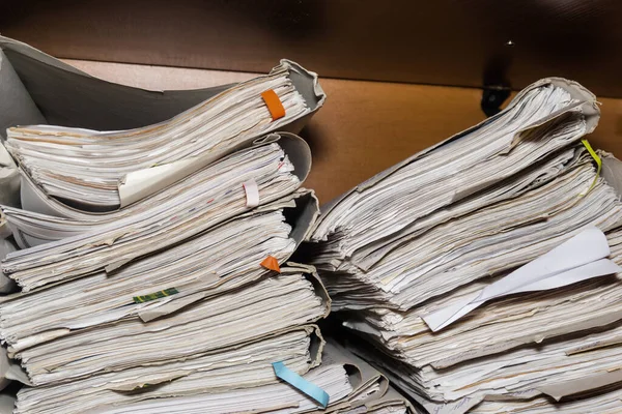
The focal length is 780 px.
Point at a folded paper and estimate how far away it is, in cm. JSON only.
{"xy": [540, 274], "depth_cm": 55.2}
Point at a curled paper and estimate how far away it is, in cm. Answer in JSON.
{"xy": [301, 383], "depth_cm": 55.5}
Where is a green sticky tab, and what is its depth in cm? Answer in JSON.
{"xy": [154, 295], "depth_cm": 52.7}
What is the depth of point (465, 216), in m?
0.559
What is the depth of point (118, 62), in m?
0.683
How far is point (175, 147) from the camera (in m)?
0.528
